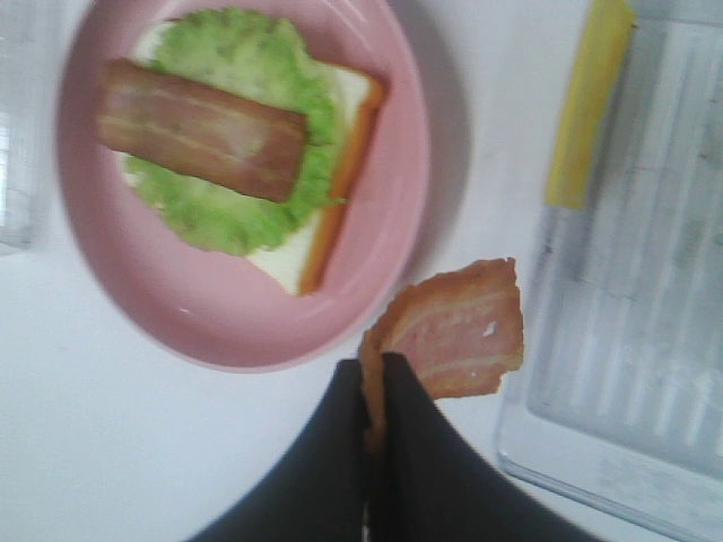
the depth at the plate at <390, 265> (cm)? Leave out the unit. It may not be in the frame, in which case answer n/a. 24.1
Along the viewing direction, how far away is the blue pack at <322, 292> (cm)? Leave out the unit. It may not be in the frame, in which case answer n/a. n/a
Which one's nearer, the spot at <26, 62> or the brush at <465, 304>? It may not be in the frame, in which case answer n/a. n/a
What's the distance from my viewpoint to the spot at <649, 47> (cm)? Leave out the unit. 22.2
